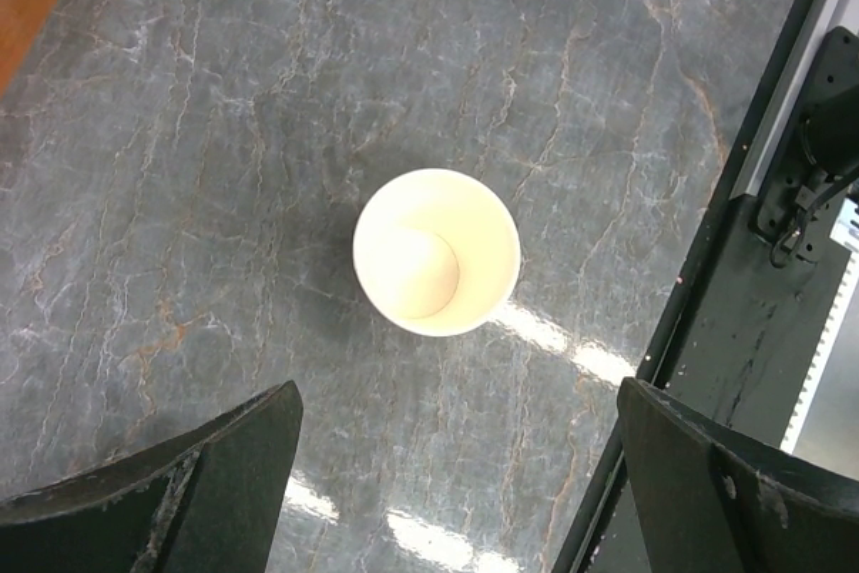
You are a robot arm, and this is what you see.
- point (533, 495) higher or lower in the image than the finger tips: lower
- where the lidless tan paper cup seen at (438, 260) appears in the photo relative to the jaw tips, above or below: above
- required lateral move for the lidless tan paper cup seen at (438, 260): left
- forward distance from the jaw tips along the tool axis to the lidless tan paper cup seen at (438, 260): 197 mm
